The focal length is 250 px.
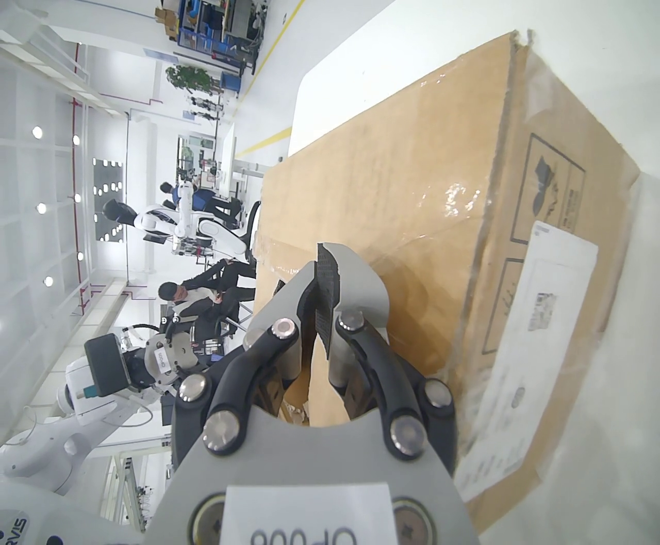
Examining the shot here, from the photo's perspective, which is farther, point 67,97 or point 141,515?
point 67,97

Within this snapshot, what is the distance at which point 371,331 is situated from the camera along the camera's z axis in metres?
0.08

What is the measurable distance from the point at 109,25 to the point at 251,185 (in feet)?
12.64

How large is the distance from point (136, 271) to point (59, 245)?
1.57 m

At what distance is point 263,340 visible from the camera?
0.261 ft

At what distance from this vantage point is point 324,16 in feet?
6.52

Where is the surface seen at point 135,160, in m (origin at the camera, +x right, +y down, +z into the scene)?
(-4.518, -2.478, 5.902)

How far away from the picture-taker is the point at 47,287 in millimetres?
4740

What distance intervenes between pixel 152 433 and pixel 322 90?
6.03 meters

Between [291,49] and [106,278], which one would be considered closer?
[291,49]

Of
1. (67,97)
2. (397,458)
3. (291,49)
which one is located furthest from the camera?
(67,97)

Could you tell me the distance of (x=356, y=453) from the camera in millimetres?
53

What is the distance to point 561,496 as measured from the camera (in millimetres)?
153

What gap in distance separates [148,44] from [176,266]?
441.7cm

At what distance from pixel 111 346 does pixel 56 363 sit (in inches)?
257.72

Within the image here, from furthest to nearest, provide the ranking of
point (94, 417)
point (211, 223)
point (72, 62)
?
1. point (72, 62)
2. point (211, 223)
3. point (94, 417)

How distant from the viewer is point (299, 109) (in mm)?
685

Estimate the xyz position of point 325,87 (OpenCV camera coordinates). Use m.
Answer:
(0.011, -0.394, 0.548)

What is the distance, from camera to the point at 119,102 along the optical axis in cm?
553.3

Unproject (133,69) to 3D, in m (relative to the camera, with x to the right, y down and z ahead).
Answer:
(-4.120, -4.274, 5.144)

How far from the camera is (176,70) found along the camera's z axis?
490.8 cm

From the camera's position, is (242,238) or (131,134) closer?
(242,238)

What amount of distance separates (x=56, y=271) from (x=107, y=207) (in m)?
5.20
